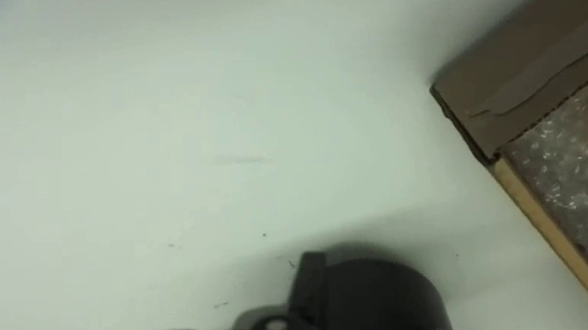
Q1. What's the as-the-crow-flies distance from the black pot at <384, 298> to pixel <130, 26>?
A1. Approximately 0.207 metres.

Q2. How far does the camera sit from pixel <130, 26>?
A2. Approximately 0.319 metres.

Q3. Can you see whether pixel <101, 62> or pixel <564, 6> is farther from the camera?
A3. Pixel <101, 62>.

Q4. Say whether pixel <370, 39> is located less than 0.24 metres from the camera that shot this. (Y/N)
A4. N.

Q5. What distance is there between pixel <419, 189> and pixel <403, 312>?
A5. Approximately 0.083 metres.

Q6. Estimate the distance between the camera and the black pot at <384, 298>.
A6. Approximately 0.322 metres.

